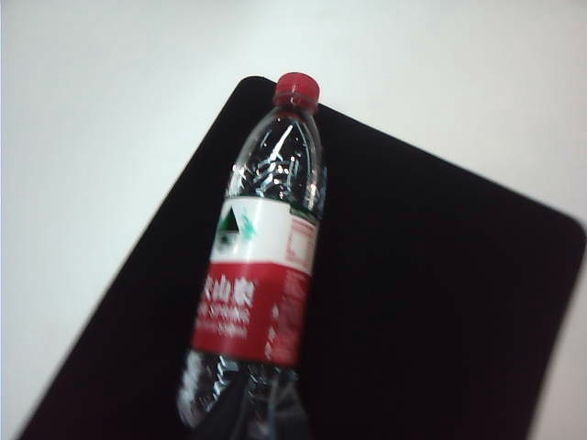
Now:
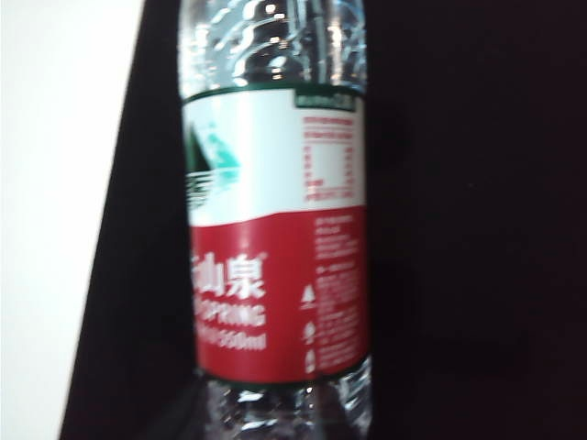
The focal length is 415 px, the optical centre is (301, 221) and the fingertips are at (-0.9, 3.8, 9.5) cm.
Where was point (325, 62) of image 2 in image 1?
[306, 198]
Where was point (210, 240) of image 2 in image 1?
[226, 268]
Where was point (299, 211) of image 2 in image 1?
[281, 264]
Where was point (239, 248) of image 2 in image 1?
[243, 276]
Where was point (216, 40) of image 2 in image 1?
[256, 174]
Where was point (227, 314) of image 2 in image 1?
[227, 312]
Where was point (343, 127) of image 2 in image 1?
[309, 231]
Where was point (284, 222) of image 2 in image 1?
[272, 267]
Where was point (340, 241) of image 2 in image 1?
[297, 288]
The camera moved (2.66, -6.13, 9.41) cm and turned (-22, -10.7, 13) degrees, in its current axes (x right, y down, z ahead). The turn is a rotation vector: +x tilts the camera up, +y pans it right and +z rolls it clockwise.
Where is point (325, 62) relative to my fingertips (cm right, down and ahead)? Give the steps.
Same point in image 1: (306, 198)
Lens distortion: small
Corrected for the turn = (306, 198) rotated by (22, 10.7, -13) degrees = (364, 14)
Parallax in y = 14 - 62 = -48 px
Pixels from centre = 14 - 221 = -207 px
Depth = (focal length × move down - pixels from centre × move ahead) / parallax = (415 × (-6.13) - (-207) × 9.41) / (-48) = (-2543.95 - (-1947.87)) / (-48) = -596.08 / (-48) = 12.4 cm
Right of the camera = (x - centre x) × depth / focal length = (325 - 301) × 12.4 / 415 = 0.7 cm
Down from the camera = (y - centre y) × depth / focal length = (62 - 221) × 12.4 / 415 = -4.8 cm
Offset = (right, down, depth) - fingertips = (0.7, -4.8, 12.4) - (-0.9, 3.8, 9.5) = (1.6, -8.6, 2.9) cm
Is that point where the fingertips would close? no
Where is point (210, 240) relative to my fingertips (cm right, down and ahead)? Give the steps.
Same point in image 1: (226, 268)
Lens distortion: small
Corrected for the turn = (226, 268) rotated by (22, 10.7, -13) degrees = (298, 114)
Parallax in y = 114 - 240 = -126 px
Pixels from centre = 114 - 221 = -107 px
Depth = (focal length × move down - pixels from centre × move ahead) / parallax = (415 × (-6.13) - (-107) × 9.41) / (-126) = (-2543.95 - (-1006.87)) / (-126) = -1537.08 / (-126) = 12.2 cm
Right of the camera = (x - centre x) × depth / focal length = (210 - 301) × 12.2 / 415 = -2.7 cm
Down from the camera = (y - centre y) × depth / focal length = (240 - 221) × 12.2 / 415 = 0.6 cm
Offset = (right, down, depth) - fingertips = (-2.7, 0.6, 12.2) - (-0.9, 3.8, 9.5) = (-1.8, -3.2, 2.7) cm
Is that point where the fingertips would close? no
